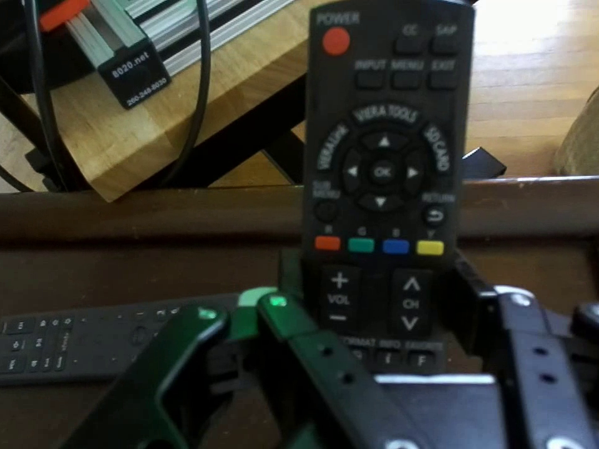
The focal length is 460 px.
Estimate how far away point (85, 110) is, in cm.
31.3
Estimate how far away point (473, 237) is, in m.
0.294
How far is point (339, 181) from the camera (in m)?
0.141
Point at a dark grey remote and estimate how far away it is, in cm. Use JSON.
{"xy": [76, 345], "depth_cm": 28.5}
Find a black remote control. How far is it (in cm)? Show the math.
Location: (390, 45)
Edge pixels: (304, 178), (459, 187)
Apparent size = √((459 - 304)² + (187 - 178)²) = 155 px
Real size ≈ 4.7 cm
Distance = focal length · real size / apparent size = 460 · 4.7 / 155 = 13.9 cm
